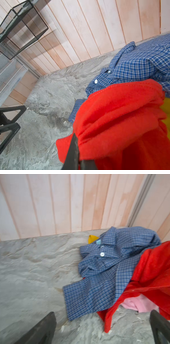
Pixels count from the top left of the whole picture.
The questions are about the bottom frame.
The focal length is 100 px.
Tell me the distance from the viewpoint to the blue shirt at 102,268. [cm] About 29.7 centimetres.
The surface at 160,308 — depth (cm)? That's 23.0 centimetres.
Find how much deeper the surface at 56,235 is than the surface at 129,305 in this image. [cm] Around 22.3 centimetres deeper.
Roughly how far is the blue shirt at 102,268 from the surface at 56,235 in the actual scene (cm)? Just about 29.5 centimetres.
Tell me the distance between the surface at 160,308 and the surface at 128,236. [cm] Best guess: 22.3 centimetres.
Which of these two is further from the camera: the surface at 128,236, the surface at 41,245? It would be the surface at 41,245.
How far from the surface at 129,305 is the surface at 41,245 (cm)? Roughly 39.2 centimetres in a straight line.
Estimate depth: the surface at 154,191. [cm] Depth: 52.7 centimetres.
